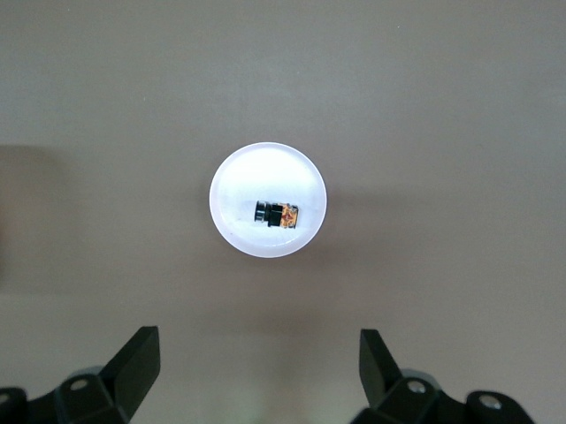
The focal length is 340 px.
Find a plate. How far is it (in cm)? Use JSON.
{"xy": [268, 172], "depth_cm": 55.0}
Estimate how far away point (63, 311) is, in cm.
60.8
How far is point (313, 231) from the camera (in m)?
0.554
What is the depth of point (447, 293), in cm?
59.0
